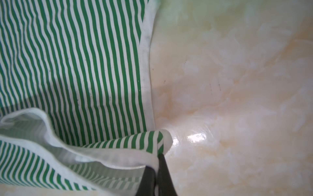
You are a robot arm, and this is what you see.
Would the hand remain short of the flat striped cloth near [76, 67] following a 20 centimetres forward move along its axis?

no

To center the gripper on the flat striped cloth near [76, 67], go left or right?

left

